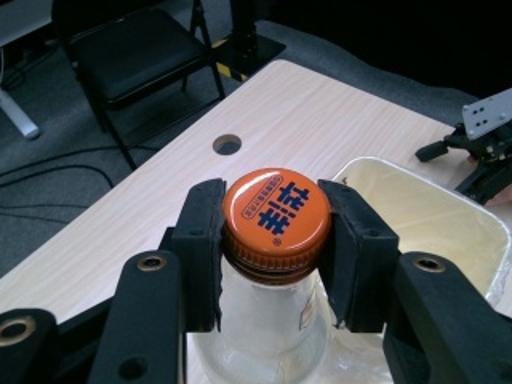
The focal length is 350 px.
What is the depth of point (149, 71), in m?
1.126
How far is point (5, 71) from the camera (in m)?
2.027
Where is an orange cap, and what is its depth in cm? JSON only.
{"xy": [276, 204], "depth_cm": 9.1}
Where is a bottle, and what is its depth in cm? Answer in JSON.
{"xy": [287, 293], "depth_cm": 9.5}
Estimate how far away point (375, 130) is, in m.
0.582
